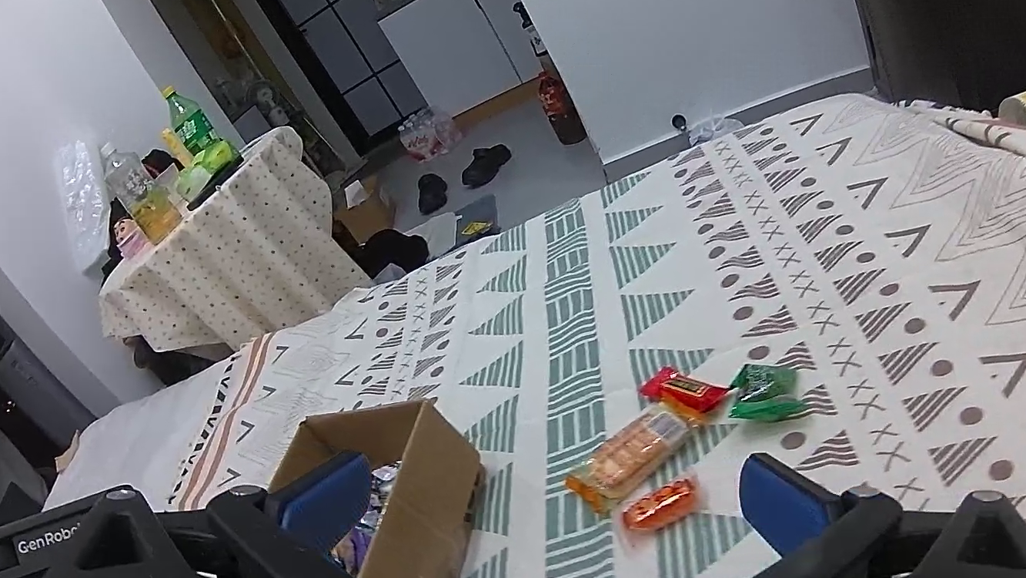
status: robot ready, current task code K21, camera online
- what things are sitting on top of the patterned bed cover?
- there's an open cardboard box, a long orange-ended packet, a small orange packet, a red packet and a green packet.
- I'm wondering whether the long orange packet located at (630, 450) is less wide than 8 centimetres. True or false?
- true
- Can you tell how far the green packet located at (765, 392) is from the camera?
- 37.1 centimetres
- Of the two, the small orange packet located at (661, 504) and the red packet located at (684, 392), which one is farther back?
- the red packet
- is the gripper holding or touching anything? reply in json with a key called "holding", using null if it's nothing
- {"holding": null}
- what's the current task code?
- the current task code is K21.
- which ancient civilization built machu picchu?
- the inca
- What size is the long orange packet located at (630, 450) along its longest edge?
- 9.1 centimetres
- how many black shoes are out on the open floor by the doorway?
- two shoes
